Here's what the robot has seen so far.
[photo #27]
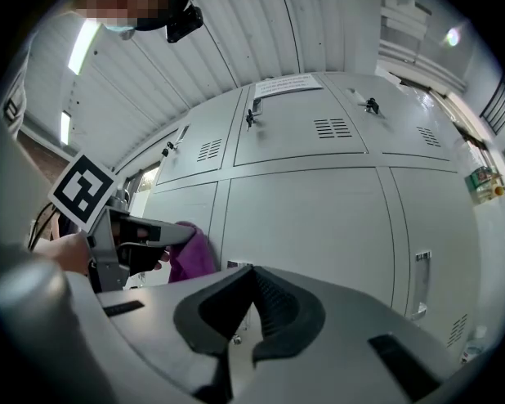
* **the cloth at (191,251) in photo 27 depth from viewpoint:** 158 mm.
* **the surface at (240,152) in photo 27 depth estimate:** 255 mm.
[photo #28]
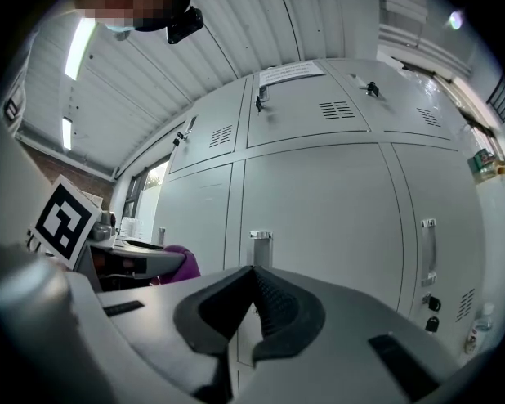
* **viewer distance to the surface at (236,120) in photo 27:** 310 mm.
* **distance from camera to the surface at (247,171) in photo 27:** 229 mm.
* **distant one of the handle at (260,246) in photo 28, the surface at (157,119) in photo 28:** The surface at (157,119) in photo 28.
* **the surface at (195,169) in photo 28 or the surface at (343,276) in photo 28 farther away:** The surface at (195,169) in photo 28.
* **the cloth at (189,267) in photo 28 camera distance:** 150 mm.
